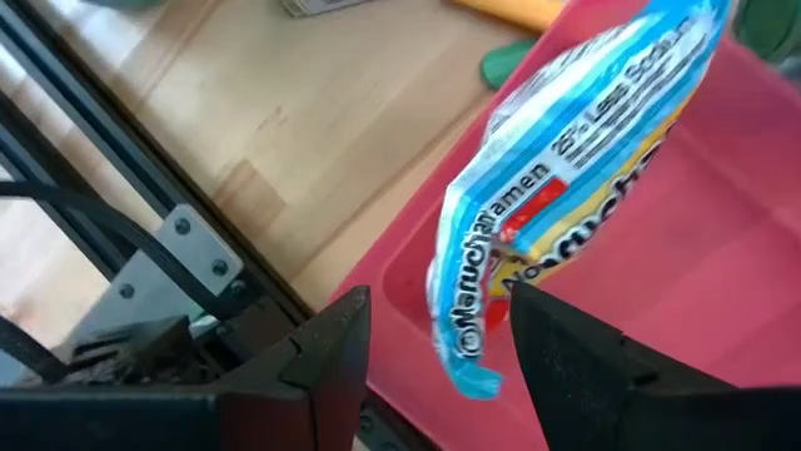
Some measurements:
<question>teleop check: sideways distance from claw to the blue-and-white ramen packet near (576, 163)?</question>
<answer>right: 0.038 m</answer>
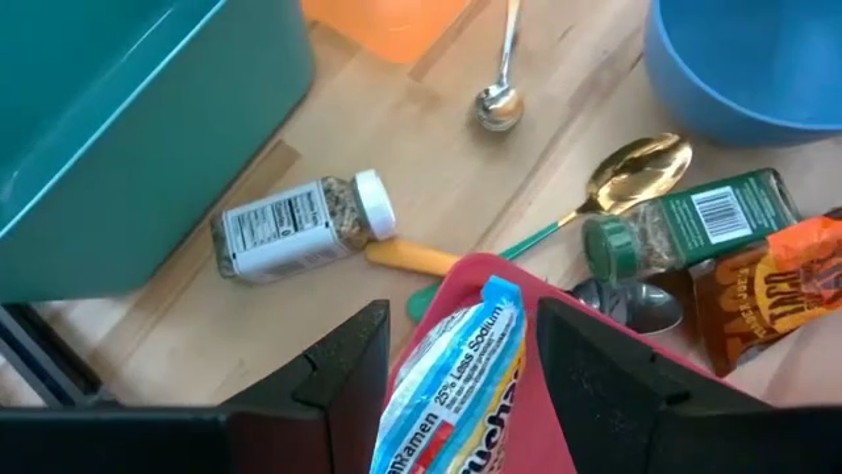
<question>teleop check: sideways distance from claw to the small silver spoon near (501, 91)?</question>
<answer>right: 0.042 m</answer>
